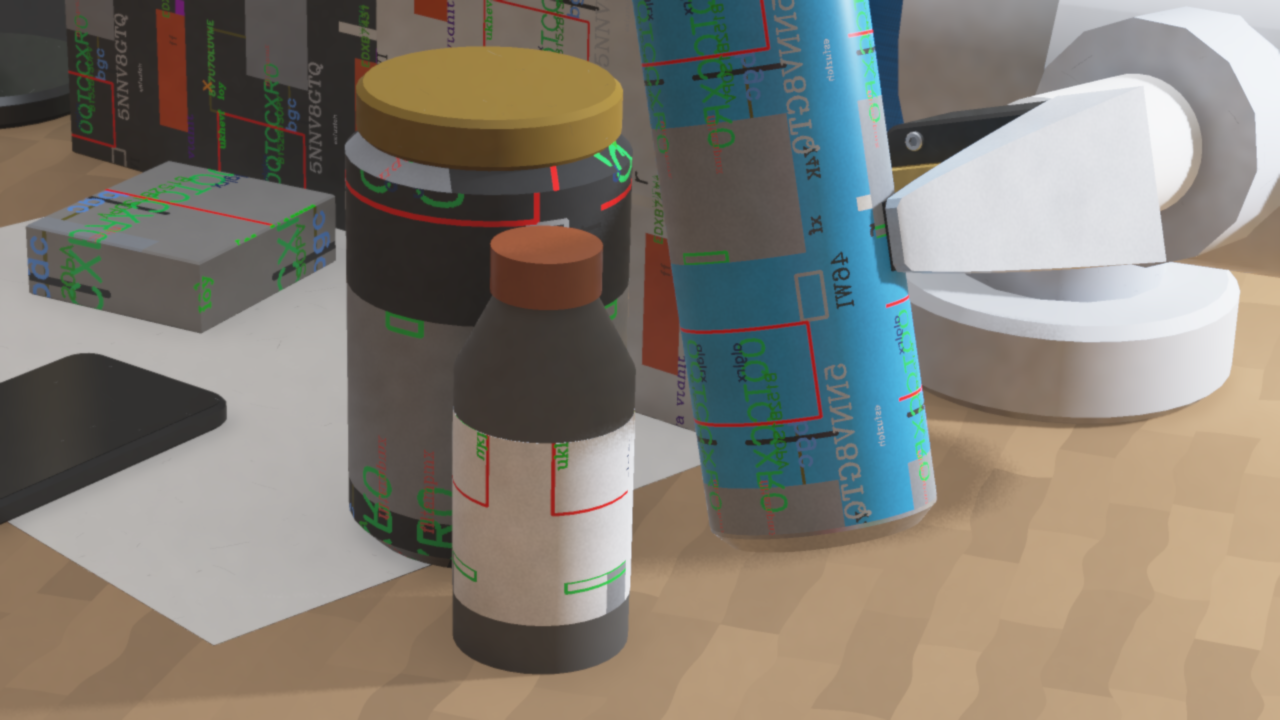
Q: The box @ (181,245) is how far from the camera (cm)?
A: around 103.9 cm
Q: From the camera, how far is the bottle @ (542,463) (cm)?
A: around 78.5 cm
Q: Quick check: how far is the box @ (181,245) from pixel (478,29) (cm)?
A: around 14.4 cm
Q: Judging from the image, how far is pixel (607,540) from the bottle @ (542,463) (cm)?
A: around 3.3 cm
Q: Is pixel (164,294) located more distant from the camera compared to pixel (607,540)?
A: yes
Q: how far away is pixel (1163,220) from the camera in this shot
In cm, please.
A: around 84.6 cm
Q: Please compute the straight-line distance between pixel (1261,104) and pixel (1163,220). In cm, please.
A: around 4.3 cm
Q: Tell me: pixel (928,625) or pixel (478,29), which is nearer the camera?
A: pixel (928,625)
